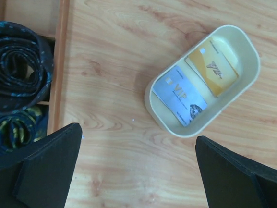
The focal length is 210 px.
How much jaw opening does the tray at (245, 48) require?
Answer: 105mm
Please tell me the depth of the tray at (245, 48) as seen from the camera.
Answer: 330mm
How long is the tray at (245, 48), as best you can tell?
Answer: 194mm
